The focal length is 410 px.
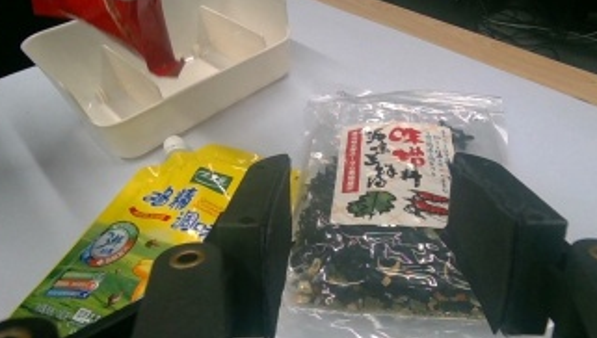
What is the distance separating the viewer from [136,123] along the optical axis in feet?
1.218

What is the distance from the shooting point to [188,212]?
32.4 cm

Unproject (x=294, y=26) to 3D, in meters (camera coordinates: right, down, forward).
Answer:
(-0.004, -0.200, 0.565)

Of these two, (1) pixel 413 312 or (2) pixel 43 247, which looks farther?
(2) pixel 43 247

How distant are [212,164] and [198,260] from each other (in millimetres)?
300

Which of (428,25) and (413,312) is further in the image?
(428,25)

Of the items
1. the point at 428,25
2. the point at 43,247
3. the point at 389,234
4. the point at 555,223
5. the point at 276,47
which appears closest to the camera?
the point at 555,223

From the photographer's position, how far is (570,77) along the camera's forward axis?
452 mm

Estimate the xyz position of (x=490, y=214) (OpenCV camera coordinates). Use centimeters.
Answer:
(3.7, 0.9, 7.5)

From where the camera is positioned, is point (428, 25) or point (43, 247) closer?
point (43, 247)

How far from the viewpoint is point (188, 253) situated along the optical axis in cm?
7.1

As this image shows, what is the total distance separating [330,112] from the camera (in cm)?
39.3

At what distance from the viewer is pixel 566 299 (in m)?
0.064

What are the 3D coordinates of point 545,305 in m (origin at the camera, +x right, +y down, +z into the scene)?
(0.045, 0.025, 0.070)

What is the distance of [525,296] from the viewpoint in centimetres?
7.0

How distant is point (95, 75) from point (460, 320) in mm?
434

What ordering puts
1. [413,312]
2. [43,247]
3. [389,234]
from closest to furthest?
1. [413,312]
2. [389,234]
3. [43,247]

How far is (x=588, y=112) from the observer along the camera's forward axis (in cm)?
37.8

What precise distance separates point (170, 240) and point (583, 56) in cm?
186.7

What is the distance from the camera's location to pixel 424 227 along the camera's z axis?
27.6cm

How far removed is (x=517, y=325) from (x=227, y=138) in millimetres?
362
